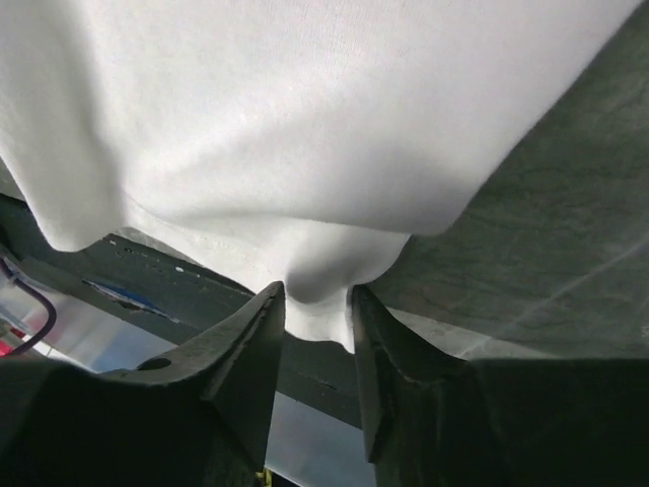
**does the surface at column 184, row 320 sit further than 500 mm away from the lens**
no

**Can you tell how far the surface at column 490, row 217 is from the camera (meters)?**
Approximately 0.100 m.

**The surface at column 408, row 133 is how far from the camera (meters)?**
The surface at column 408, row 133 sits about 0.088 m away.

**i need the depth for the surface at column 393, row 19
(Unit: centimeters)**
It's 7.3 cm away.

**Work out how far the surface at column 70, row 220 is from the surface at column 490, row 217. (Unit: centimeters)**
16.4 cm or so.

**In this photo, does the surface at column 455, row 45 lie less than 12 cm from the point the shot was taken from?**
yes

